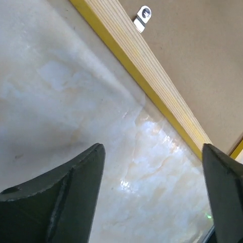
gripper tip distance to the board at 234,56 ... 13 cm.
